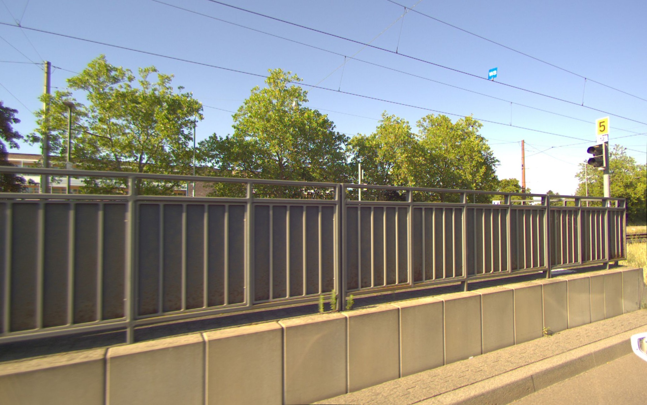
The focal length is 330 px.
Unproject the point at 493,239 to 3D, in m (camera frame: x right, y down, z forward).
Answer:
(1.77, 0.35, 3.51)

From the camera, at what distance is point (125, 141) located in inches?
948

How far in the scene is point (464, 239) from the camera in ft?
10.8

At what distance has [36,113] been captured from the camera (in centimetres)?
2031

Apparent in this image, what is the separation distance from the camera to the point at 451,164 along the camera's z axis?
4286 centimetres

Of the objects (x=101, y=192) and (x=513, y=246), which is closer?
(x=101, y=192)

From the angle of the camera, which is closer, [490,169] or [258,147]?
[258,147]

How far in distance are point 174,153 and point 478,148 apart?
32.0 m

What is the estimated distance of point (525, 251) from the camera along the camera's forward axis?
12.4 feet

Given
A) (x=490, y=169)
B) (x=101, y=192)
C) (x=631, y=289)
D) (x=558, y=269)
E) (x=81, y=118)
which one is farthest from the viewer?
(x=490, y=169)

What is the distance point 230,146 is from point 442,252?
85.8 ft

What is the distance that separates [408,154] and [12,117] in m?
37.2

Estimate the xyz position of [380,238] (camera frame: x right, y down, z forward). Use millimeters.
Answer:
(467, 273, 2819)

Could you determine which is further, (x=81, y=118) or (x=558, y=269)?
(x=81, y=118)

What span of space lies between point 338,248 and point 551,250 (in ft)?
9.87

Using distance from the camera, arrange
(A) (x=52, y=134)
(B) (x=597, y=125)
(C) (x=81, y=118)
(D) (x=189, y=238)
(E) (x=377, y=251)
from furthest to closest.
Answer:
(A) (x=52, y=134) → (C) (x=81, y=118) → (B) (x=597, y=125) → (E) (x=377, y=251) → (D) (x=189, y=238)

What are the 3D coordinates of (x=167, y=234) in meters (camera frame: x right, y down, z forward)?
(-0.97, 0.17, 2.02)

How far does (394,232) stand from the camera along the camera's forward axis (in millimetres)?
2880

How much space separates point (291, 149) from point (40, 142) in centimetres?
1747

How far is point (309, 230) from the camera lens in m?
2.52

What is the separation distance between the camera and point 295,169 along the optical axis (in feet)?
98.5

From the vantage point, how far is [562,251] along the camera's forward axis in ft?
13.6

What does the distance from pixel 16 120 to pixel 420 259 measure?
39765 millimetres
